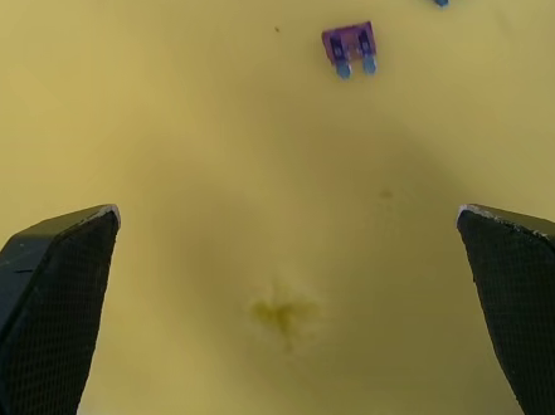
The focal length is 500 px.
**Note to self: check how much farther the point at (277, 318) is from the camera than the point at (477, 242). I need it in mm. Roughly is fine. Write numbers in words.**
Thirty-eight millimetres.

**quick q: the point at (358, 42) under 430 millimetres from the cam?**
Yes.

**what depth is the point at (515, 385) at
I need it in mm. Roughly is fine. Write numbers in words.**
Eighty-seven millimetres.

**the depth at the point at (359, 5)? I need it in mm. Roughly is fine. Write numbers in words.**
One hundred eighty-one millimetres.

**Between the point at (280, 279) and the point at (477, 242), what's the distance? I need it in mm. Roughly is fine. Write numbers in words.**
Fifty-nine millimetres.

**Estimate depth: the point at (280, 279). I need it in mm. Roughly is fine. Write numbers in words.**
One hundred forty-four millimetres.

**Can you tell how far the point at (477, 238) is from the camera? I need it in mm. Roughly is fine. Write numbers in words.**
One hundred two millimetres.

